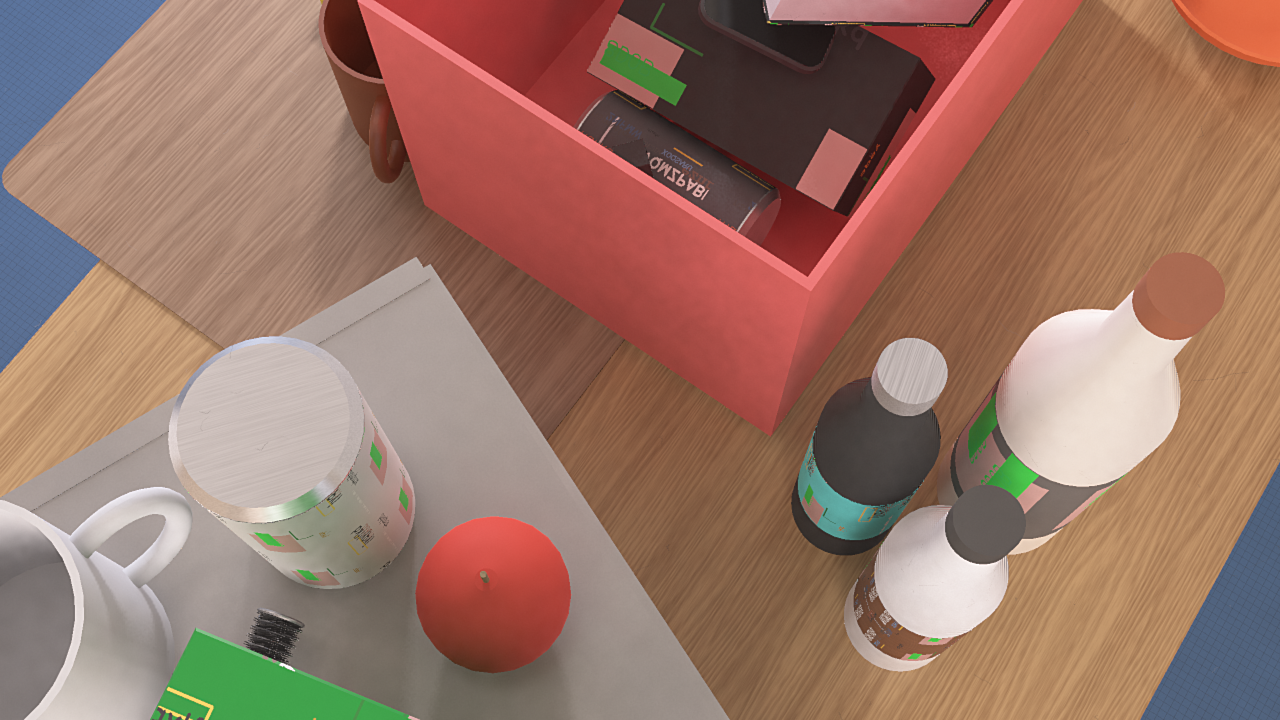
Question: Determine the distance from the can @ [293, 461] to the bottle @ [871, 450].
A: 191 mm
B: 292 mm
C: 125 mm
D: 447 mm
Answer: B

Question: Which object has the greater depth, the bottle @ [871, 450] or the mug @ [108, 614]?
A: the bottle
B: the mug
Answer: A

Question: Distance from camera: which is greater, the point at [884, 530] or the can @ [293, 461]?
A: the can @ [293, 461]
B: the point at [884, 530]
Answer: B

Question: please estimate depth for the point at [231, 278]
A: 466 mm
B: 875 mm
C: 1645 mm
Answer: B

